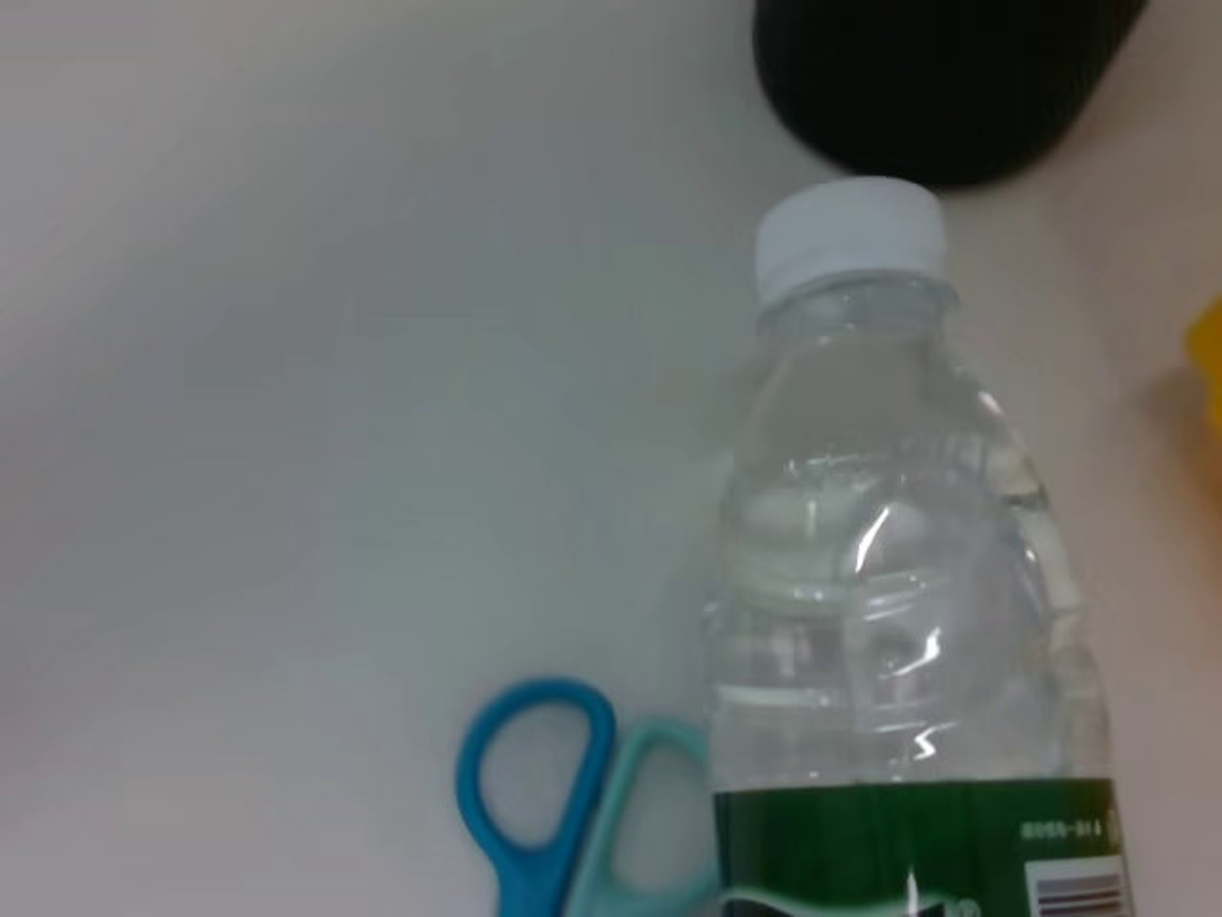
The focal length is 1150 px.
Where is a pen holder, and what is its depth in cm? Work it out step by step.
Pixel: (936, 79)
Opposite edges: (766, 95), (1089, 95)
Apparent size = 1089 - 766 = 323 px
Physical size: about 6.8 cm
Depth = focal length * physical size / apparent size = 1150 * 6.8 / 323 = 24.2 cm
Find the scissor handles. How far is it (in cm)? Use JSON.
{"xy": [556, 784], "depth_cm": 21.8}
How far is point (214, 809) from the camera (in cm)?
21.6
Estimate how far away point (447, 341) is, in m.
0.249
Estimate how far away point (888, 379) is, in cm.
18.2
